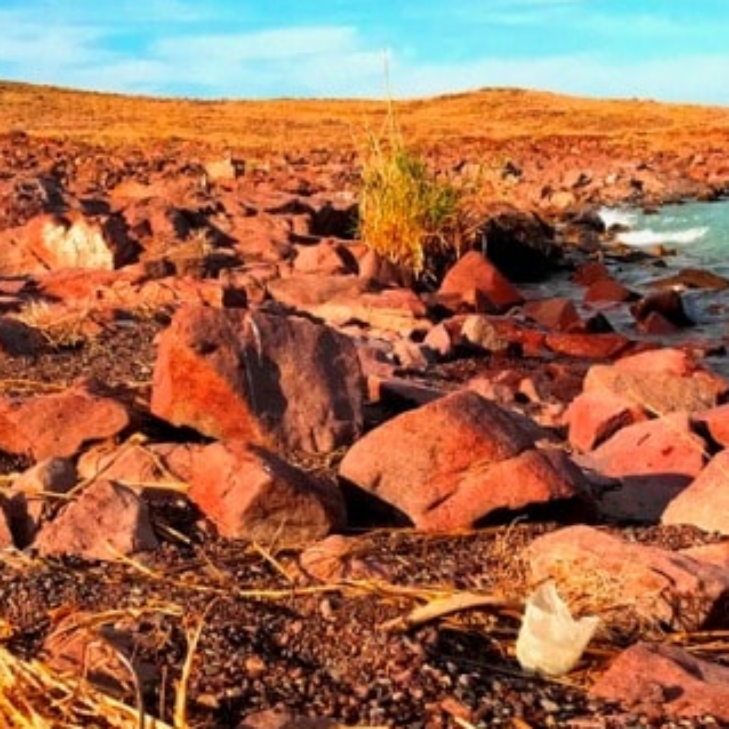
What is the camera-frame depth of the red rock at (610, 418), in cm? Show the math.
Edges: (569, 448), (641, 406)
Actual span across the view ≈ 35.1 cm
Apparent span = √((641 − 569)² + (448 − 406)²) = 83 px
Focal length ≈ 1330 px
Distance from the camera = focal length × actual span / apparent span = 1330 × 35.1 / 83 = 562.4 cm
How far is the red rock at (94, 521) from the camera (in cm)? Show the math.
Edges: (33, 540), (156, 546)
Actual span across the view ≈ 32.8 cm
Apparent span = √((156 − 33)² + (546 − 540)²) = 123 px
Distance from the camera = focal length × actual span / apparent span = 1330 × 32.8 / 123 = 354.7 cm
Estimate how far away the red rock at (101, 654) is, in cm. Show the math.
Edges: (46, 635), (160, 685)
Actual span across the view ≈ 23.9 cm
Apparent span = √((160 − 46)² + (685 − 635)²) = 124 px
Distance from the camera = focal length × actual span / apparent span = 1330 × 23.9 / 124 = 256.3 cm
